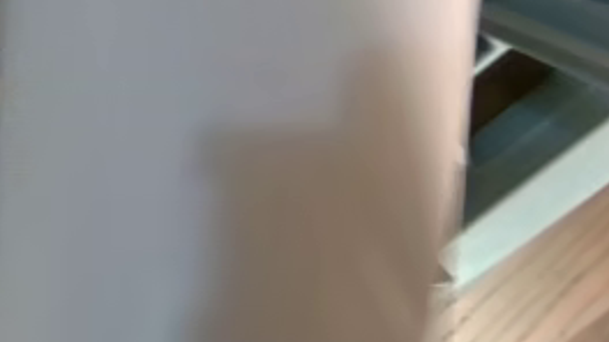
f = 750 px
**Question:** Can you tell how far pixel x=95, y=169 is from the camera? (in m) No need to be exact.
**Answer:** ~0.07 m.

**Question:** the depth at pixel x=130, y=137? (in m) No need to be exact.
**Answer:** ~0.07 m.

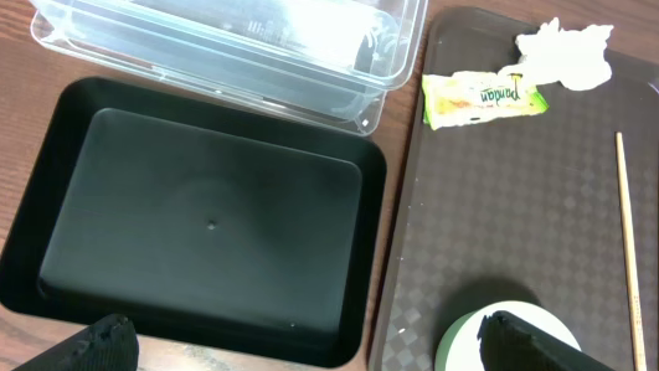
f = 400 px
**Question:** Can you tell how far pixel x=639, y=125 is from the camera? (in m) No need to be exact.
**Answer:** ~0.45 m.

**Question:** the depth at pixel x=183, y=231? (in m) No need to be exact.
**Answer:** ~0.33 m.

